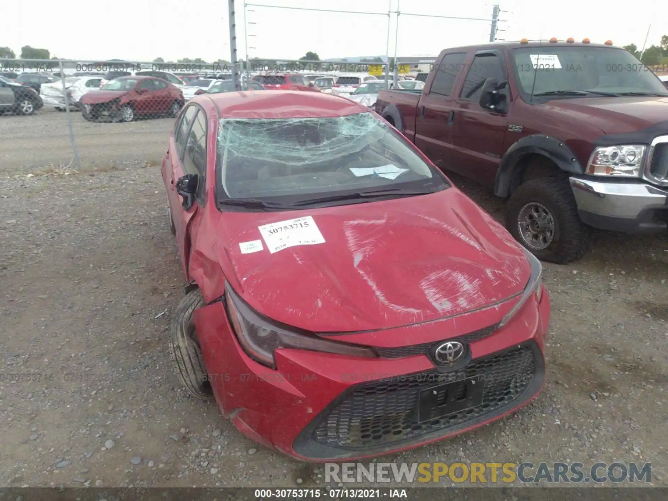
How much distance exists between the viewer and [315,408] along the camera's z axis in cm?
182

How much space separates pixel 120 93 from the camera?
13.8 metres

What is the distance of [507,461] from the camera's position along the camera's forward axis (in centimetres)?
221

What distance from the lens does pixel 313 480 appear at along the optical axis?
6.93 ft

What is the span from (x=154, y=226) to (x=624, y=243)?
15.7 ft

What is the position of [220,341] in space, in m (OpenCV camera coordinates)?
(-0.49, 0.39, 2.01)

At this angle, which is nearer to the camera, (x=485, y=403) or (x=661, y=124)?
(x=485, y=403)

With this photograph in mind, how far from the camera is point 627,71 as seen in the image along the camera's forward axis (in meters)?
4.73

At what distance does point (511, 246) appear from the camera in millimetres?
2439

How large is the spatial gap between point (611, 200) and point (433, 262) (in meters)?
2.11

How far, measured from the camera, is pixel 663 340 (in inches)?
122

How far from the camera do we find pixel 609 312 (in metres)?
3.44

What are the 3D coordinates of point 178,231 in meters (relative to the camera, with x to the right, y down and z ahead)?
(-1.09, -0.13, 3.27)

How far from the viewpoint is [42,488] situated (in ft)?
6.72

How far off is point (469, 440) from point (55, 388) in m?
2.28

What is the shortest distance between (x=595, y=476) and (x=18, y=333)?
139 inches

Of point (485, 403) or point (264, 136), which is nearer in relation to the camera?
point (485, 403)

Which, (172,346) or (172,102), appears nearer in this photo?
(172,346)

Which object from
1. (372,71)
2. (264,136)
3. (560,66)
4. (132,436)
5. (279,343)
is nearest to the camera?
(279,343)

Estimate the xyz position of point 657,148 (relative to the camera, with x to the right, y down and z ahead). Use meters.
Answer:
(2.38, -0.76, 3.45)

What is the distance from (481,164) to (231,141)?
9.52 ft

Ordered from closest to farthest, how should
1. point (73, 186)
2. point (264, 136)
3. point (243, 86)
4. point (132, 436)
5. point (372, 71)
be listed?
point (132, 436) < point (264, 136) < point (73, 186) < point (243, 86) < point (372, 71)

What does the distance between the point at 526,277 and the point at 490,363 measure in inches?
18.7
